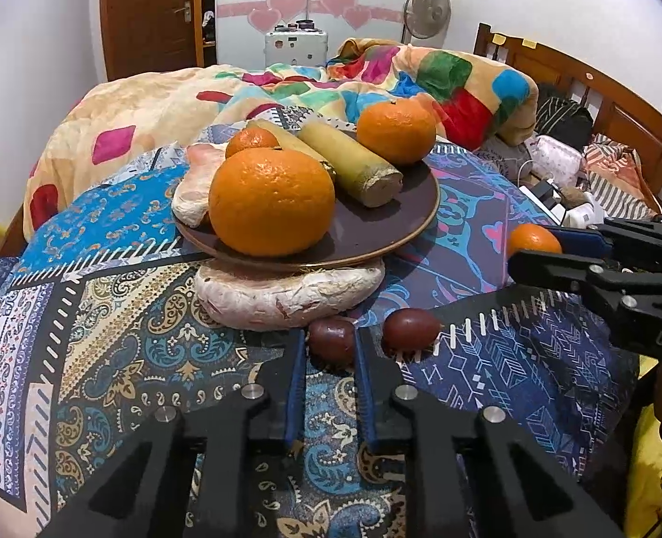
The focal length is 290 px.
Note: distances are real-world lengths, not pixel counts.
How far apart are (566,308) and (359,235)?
0.154 metres

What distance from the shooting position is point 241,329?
135 millimetres

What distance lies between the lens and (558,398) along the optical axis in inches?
4.06

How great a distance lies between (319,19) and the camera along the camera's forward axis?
1.411 metres

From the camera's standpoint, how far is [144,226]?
185 millimetres

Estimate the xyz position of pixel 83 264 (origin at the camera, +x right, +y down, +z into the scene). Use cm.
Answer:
(-18.5, -0.3, 15.7)

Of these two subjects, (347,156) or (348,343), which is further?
(347,156)

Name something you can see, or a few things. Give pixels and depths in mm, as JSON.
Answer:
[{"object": "patterned blue patchwork cloth", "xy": [94, 299], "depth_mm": 139}, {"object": "small orange", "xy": [250, 141], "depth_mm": 166}, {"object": "round dark brown plate", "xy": [376, 224], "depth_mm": 180}, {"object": "large orange", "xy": [270, 202], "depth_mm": 119}, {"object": "small dark red oval fruit", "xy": [331, 340], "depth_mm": 116}]

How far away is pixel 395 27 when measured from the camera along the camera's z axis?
5.036 ft

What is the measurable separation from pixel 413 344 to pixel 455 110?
621mm

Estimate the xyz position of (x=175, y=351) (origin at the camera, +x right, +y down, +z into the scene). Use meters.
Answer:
(-0.076, 0.041, 0.123)

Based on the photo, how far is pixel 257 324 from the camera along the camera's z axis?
4.72 inches

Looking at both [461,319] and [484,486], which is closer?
[484,486]

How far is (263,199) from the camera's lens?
11.8 cm

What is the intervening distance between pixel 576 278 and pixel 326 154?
180mm

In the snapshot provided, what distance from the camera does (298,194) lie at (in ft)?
0.405

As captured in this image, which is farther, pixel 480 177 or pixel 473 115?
pixel 473 115

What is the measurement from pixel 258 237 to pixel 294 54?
5.528 ft
